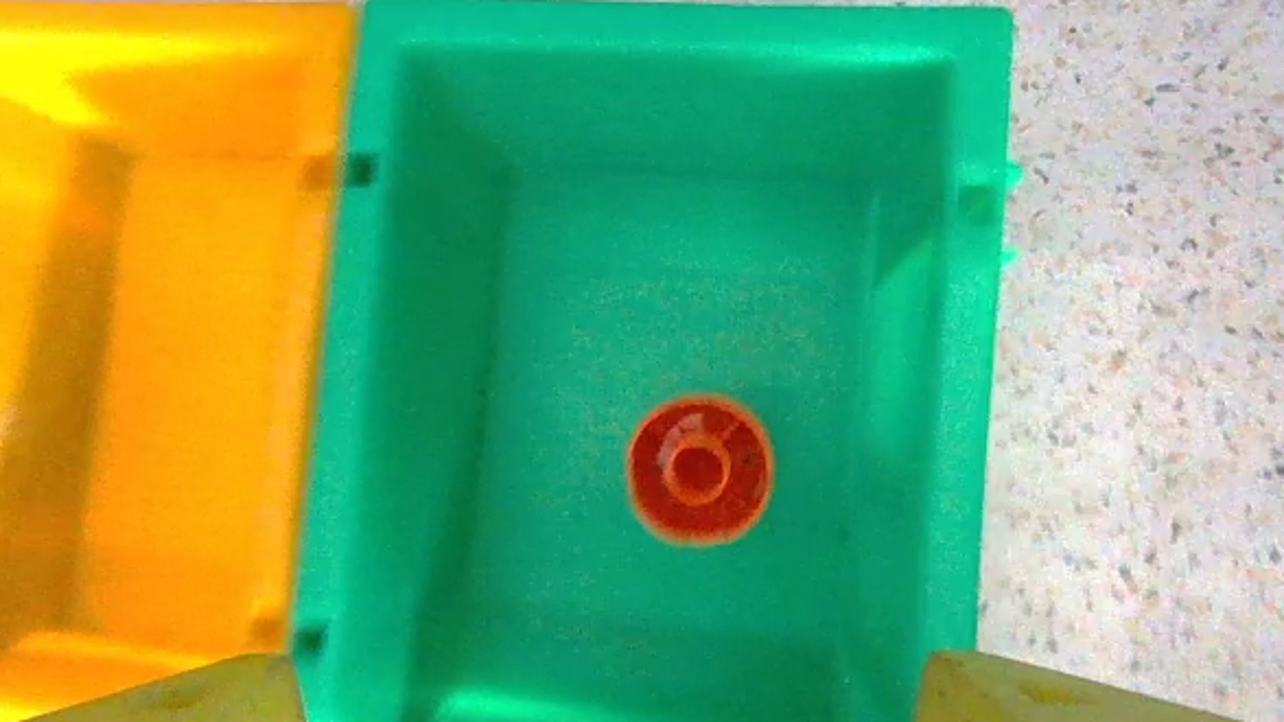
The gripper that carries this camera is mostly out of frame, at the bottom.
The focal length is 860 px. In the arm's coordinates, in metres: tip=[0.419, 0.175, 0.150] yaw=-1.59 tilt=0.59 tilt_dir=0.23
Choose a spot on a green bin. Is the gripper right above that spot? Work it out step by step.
Green bin: pixel (941, 281)
Going straight down, the gripper lands at: (687, 566)
Gap right in the image ≈ 0.050 m
Gap up in the image ≈ 0.057 m
Image right, in the arm's axes = (cos(yaw), sin(yaw)) = (cos(-1.59), sin(-1.59)) = (-0.019, -1.000)
Image up, in the arm's axes = (-sin(yaw), cos(yaw)) = (1.000, -0.019)
Move = gap right × image right + gap up × image up = 0.050 × (-0.019, -1.000) + 0.057 × (1.000, -0.019) = (0.056, -0.051) m
Goal = tip + move = (0.419, 0.175) + (0.056, -0.051) = (0.475, 0.124) m
Distance to move = √(0.056² + (-0.051)²) = 0.076 m
Lined up (within 0.02 m)? 0.076 ≥ 0.02, so no
